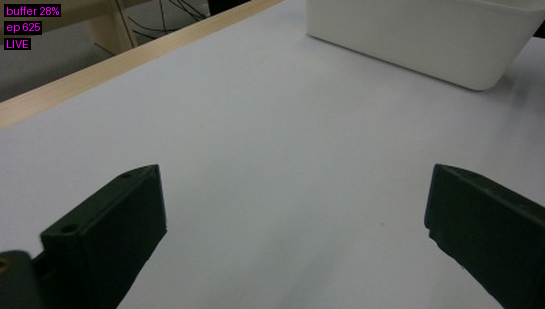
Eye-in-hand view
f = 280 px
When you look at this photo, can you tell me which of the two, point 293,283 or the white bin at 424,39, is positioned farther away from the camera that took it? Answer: The white bin at 424,39.
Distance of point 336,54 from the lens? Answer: 40.1 cm.
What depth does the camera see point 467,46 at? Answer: 30.4 cm.
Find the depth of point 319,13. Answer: 39.4 cm.
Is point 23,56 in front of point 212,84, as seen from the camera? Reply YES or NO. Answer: NO.
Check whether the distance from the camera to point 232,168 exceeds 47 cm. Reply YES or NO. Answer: NO.
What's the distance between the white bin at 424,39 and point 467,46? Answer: 4.5 cm.
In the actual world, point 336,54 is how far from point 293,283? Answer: 32.5 cm.
